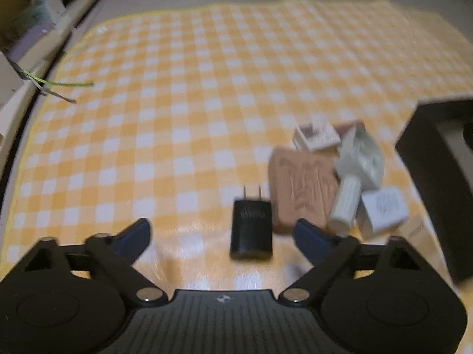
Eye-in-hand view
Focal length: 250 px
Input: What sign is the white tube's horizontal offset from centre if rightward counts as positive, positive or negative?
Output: Positive
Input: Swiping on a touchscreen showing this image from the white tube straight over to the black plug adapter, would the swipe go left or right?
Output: Left
